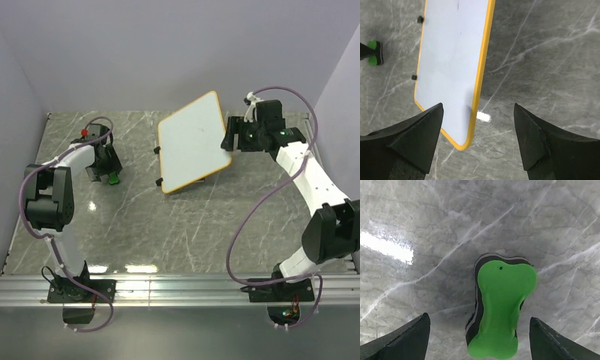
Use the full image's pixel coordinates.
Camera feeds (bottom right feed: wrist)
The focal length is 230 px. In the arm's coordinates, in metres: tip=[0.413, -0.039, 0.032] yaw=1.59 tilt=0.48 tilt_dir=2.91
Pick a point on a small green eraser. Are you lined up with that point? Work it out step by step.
Small green eraser: at (501, 307)
Going straight down, the gripper lands at: (478, 319)
Offset right in the image ≈ 0.013 m
Offset up in the image ≈ 0.010 m
Image right, in the arm's axes = (cos(yaw), sin(yaw)) = (cos(1.59), sin(1.59)) = (-0.019, 1.000)
Image up, in the arm's axes = (-sin(yaw), cos(yaw)) = (-1.000, -0.019)
Move = offset right · image right + offset up · image up = 0.013 · (-0.019, 1.000) + 0.010 · (-1.000, -0.019) = (-0.010, 0.013) m
Goal = tip + move = (0.413, -0.039) + (-0.010, 0.013) = (0.403, -0.026) m
Length of the move = √((-0.010)² + 0.013²) = 0.016 m
Lined up (within 0.02 m)? 0.016 < 0.02, so yes
